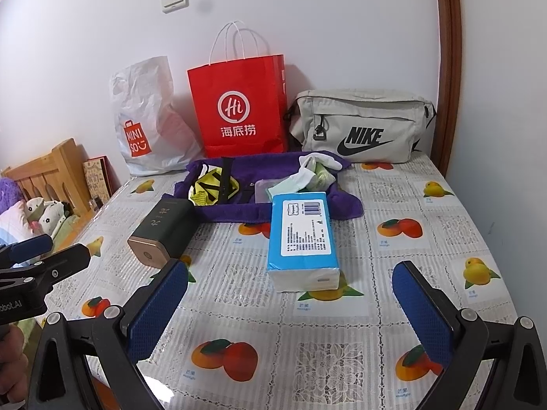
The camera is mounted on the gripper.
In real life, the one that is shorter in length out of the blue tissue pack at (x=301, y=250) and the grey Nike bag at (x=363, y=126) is the blue tissue pack.
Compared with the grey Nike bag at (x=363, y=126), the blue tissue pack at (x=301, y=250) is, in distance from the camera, closer.
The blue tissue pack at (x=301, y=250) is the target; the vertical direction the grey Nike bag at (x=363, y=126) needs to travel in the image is down.
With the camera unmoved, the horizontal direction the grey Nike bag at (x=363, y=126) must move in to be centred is left.
